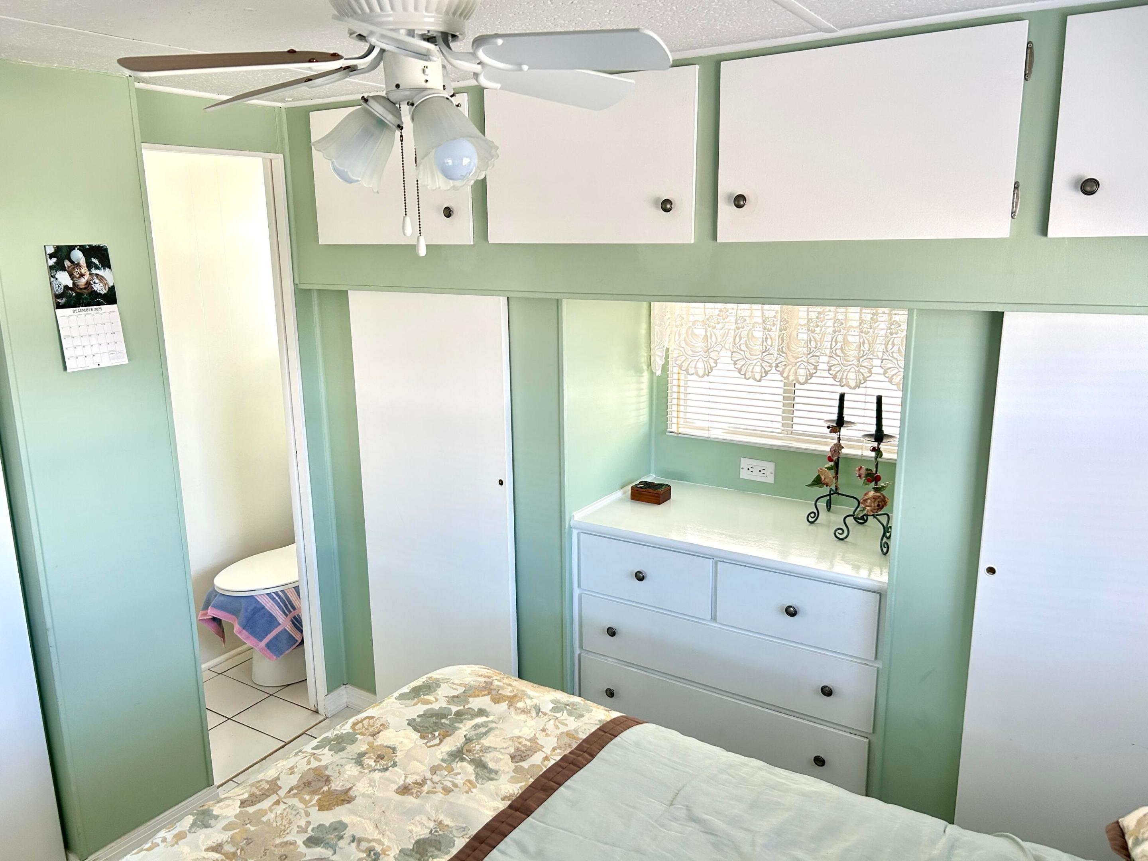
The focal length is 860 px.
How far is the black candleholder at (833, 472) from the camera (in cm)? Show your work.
Endpoints: (842, 426), (813, 524)
Real size ≈ 29.3 cm
Apparent size = √((842 − 813)² + (524 − 426)²) = 102 px
Distance = focal length × real size ÷ apparent size = 860 × 29.3 ÷ 102 = 247.0 cm
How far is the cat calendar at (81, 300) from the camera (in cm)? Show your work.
Endpoints: (75, 244), (95, 368)
Real size ≈ 32.9 cm
Apparent size = √((95 − 75)² + (368 − 244)²) = 126 px
Distance = focal length × real size ÷ apparent size = 860 × 32.9 ÷ 126 = 224.6 cm
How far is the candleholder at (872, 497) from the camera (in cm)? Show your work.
Endpoints: (878, 441), (845, 539)
Real size ≈ 27.4 cm
Apparent size = √((878 − 845)² + (539 − 441)²) = 103 px
Distance = focal length × real size ÷ apparent size = 860 × 27.4 ÷ 103 = 228.8 cm
